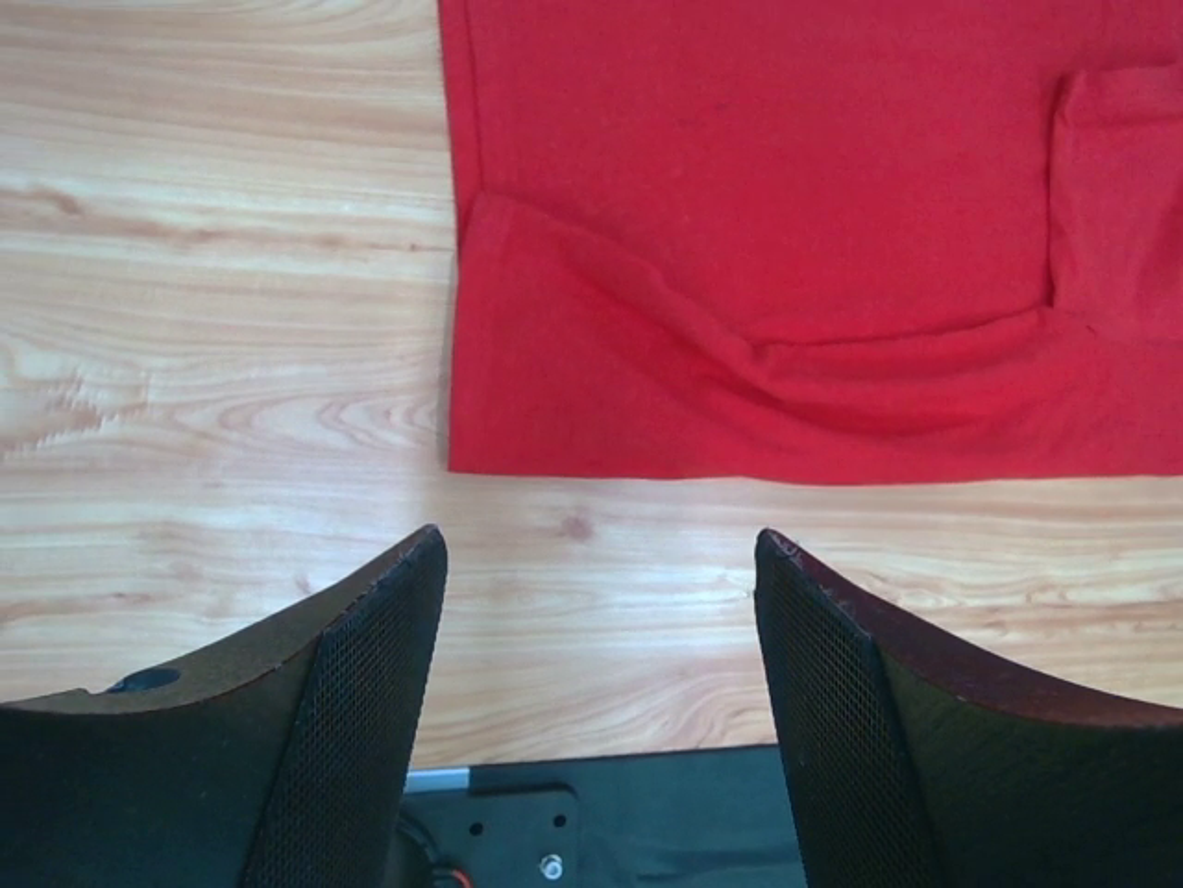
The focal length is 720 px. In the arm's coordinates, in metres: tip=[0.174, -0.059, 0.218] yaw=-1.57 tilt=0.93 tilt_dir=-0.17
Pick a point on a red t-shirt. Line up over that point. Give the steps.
Red t-shirt: pixel (847, 241)
Where the gripper would land: (509, 510)
Offset right in the picture ≈ 0.182 m
Offset up in the picture ≈ 0.147 m
Picture right, in the arm's axes = (cos(yaw), sin(yaw)) = (cos(-1.57), sin(-1.57)) = (0.001, -1.000)
Picture up, in the arm's axes = (-sin(yaw), cos(yaw)) = (1.000, 0.001)
Move = offset right · picture right + offset up · picture up = 0.182 · (0.001, -1.000) + 0.147 · (1.000, 0.001) = (0.147, -0.182) m
Target = tip + move = (0.174, -0.059) + (0.147, -0.182) = (0.321, -0.241) m
Distance to move = √(0.147² + (-0.182)²) = 0.234 m
Lined up already (within 0.02 m)? 0.234 ≥ 0.02, so no
